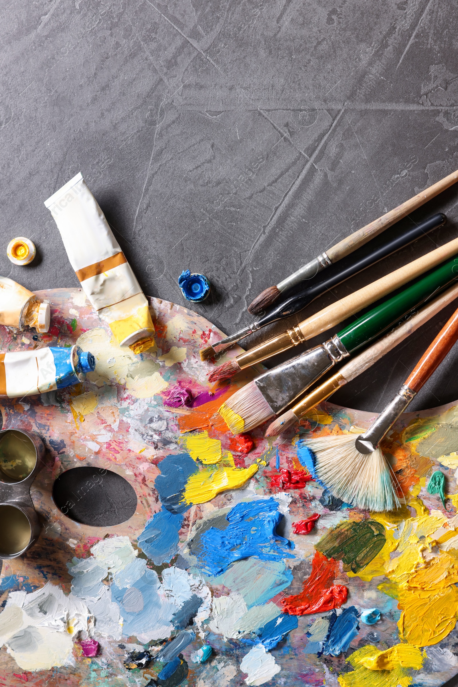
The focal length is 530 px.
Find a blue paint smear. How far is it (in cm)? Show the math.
Pixel: (245, 536)
Endpoints: (198, 558), (282, 517)
Size in pixels = √((282 − 198)² + (558 − 517)²) = 93 px
Actual size ≈ 5.4 cm
Depth = focal length × actual size ÷ size in pixels = 530 × 5.4 ÷ 93 = 30.8 cm
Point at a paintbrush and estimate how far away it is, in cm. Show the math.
Pixel: (327, 283)
Endpoints: (201, 358), (444, 216)
Size in pixels = √((444 − 201)² + (358 − 216)²) = 281 px
Actual size ≈ 15.5 cm
Depth = focal length × actual size ÷ size in pixels = 530 × 15.5 ÷ 281 = 29.2 cm
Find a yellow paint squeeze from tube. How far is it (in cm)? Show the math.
Pixel: (215, 482)
Endpoints: (184, 493), (257, 468)
Size in pixels = √((257 − 184)² + (493 − 468)²) = 77 px
Actual size ≈ 4.5 cm
Depth = focal length × actual size ÷ size in pixels = 530 × 4.5 ÷ 77 = 31.0 cm
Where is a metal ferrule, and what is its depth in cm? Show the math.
Pixel: (298, 374)
Endpoints: (264, 398), (342, 343)
Size in pixels = √((342 − 264)² + (398 − 343)²) = 95 px
Actual size ≈ 5.2 cm
Depth = focal length × actual size ÷ size in pixels = 530 × 5.2 ÷ 95 = 29.0 cm
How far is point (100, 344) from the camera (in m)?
0.317
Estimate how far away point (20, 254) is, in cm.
32.7
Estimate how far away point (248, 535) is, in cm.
30.4
